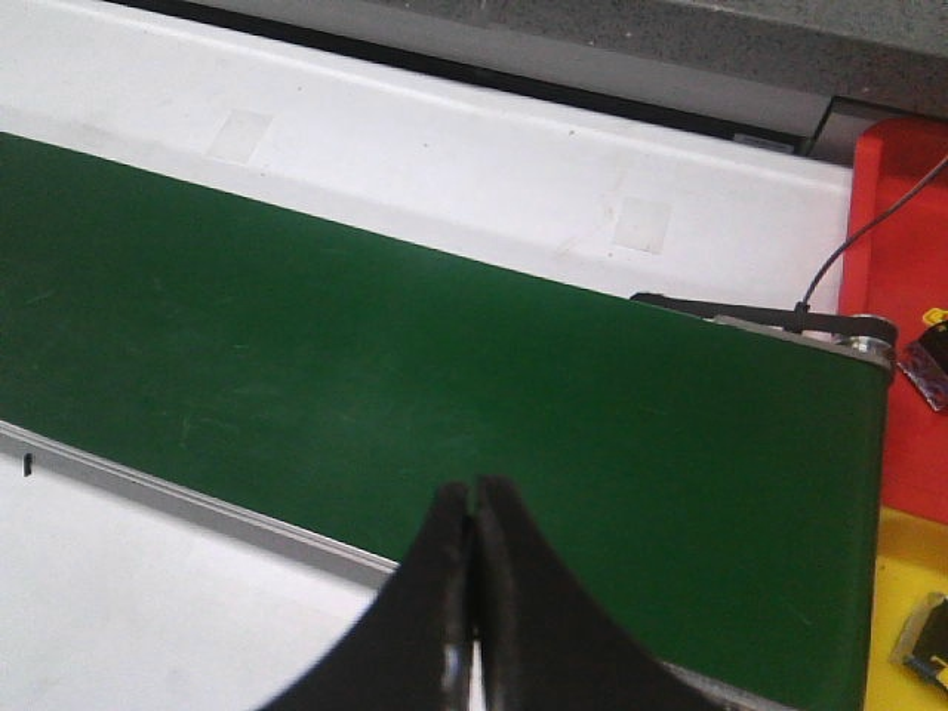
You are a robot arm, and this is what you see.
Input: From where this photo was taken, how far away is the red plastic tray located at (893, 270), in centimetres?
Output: 42.2
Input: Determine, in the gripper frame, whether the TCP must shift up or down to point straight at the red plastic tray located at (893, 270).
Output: down
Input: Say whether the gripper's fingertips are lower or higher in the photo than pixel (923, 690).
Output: higher
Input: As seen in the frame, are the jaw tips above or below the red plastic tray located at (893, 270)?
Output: below
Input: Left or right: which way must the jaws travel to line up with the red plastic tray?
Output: right
